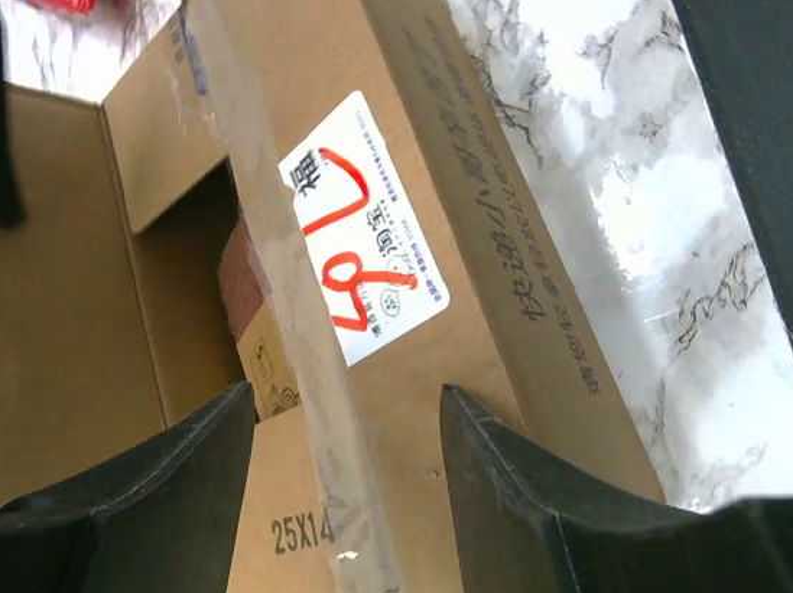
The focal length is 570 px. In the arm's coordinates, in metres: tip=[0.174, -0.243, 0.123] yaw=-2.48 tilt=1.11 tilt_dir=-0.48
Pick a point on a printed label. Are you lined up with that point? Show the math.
Printed label: pixel (371, 258)
Where the gripper would land, going straight down: (380, 396)
Offset right in the image ≈ -0.002 m
Offset up in the image ≈ 0.040 m
Image right, in the arm's axes = (cos(yaw), sin(yaw)) = (cos(-2.48), sin(-2.48)) = (-0.789, -0.614)
Image up, in the arm's axes = (-sin(yaw), cos(yaw)) = (0.614, -0.789)
Move = offset right * image right + offset up * image up = -0.002 * (-0.789, -0.614) + 0.040 * (0.614, -0.789) = (0.026, -0.030) m
New position = tip + move = (0.174, -0.243) + (0.026, -0.030) = (0.200, -0.273) m
Length of the move = sqrt(0.026^2 + (-0.030)^2) = 0.040 m
Lined up (within 0.02 m)? 0.040 >= 0.02, so no
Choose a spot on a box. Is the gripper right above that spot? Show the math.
Box: pixel (348, 100)
Where the gripper would land, going straight down: (380, 396)
Offset right in the image ≈ -0.010 m
Offset up in the image ≈ 0.089 m
Image right, in the arm's axes = (cos(yaw), sin(yaw)) = (cos(-2.48), sin(-2.48)) = (-0.789, -0.614)
Image up, in the arm's axes = (-sin(yaw), cos(yaw)) = (0.614, -0.789)
Move = offset right * image right + offset up * image up = -0.010 * (-0.789, -0.614) + 0.089 * (0.614, -0.789) = (0.063, -0.064) m
New position = tip + move = (0.174, -0.243) + (0.063, -0.064) = (0.237, -0.307) m
Length of the move = sqrt(0.063^2 + (-0.064)^2) = 0.090 m
Lined up (within 0.02 m)? 0.090 >= 0.02, so no
